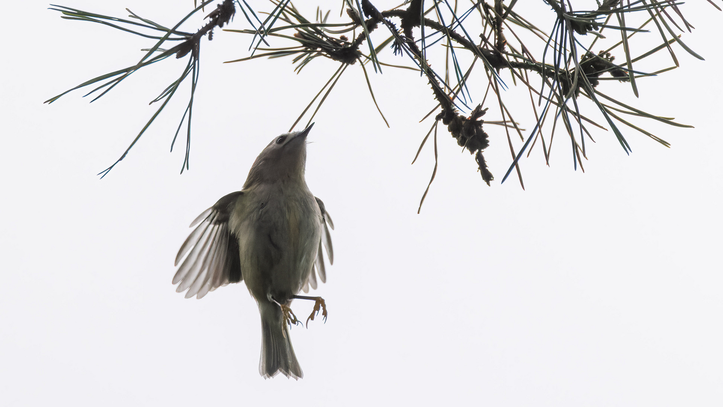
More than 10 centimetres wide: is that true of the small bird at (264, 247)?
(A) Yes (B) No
(B) No
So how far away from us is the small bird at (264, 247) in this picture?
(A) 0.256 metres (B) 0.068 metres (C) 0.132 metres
(A) 0.256 metres
